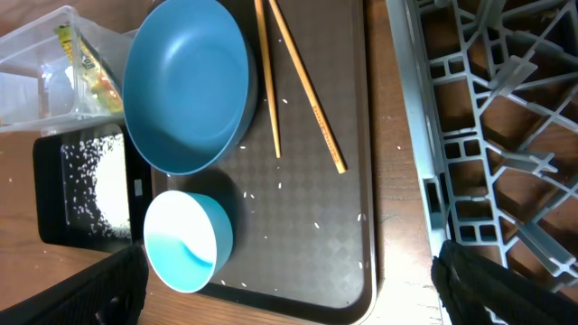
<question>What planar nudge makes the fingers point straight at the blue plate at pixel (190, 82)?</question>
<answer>0.126 metres to the left, then 0.007 metres up</answer>
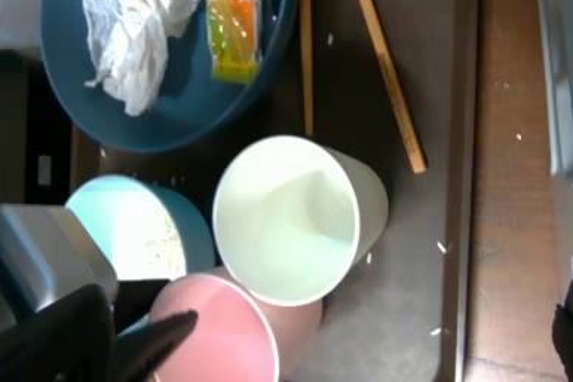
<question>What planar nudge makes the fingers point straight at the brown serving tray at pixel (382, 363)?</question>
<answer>0.032 metres to the right, then 0.164 metres down</answer>
